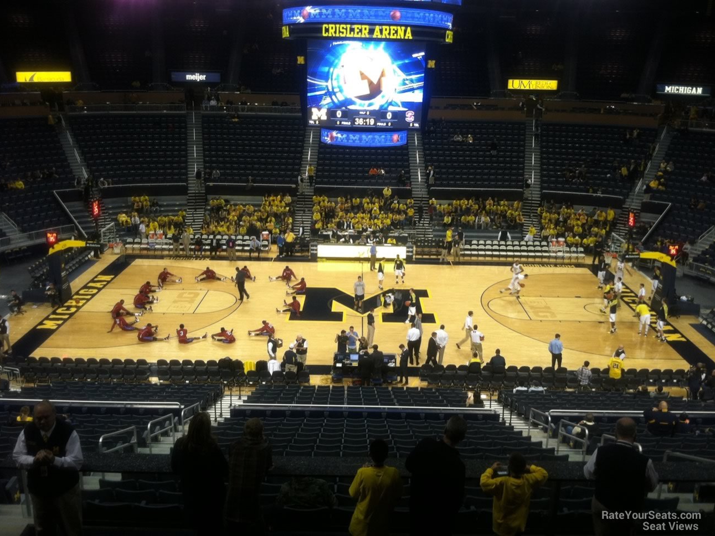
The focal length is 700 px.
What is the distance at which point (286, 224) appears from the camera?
3772 centimetres

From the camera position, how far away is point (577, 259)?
3594cm

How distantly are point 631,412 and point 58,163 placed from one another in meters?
34.4

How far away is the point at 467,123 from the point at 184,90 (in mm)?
19337

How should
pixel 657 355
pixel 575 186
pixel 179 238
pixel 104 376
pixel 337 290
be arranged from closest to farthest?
pixel 104 376, pixel 657 355, pixel 337 290, pixel 179 238, pixel 575 186

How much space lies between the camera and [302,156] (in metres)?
43.7

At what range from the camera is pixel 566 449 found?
12.4m

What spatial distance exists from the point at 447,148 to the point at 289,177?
405 inches

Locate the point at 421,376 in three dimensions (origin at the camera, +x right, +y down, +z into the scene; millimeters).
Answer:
(1885, 3222, 20751)

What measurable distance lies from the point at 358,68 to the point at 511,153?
57.1 feet

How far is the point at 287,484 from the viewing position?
6441mm

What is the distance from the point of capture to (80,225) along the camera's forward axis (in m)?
36.7

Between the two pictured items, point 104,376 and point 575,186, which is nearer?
point 104,376

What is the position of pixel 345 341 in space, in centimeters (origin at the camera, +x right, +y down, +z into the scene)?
(-35, 224, 2125)

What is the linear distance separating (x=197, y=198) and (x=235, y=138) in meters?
5.53

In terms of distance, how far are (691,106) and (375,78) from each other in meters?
26.4

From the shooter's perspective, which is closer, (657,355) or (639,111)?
(657,355)

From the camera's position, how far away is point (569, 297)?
29.6 meters

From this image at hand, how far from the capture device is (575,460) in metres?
11.9

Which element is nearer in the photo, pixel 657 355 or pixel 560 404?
pixel 560 404

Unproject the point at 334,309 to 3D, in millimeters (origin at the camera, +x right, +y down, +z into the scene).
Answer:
(-903, 1601, 27187)

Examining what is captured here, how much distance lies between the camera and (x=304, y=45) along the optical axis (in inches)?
1163

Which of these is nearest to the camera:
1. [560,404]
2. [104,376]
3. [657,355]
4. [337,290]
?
[560,404]
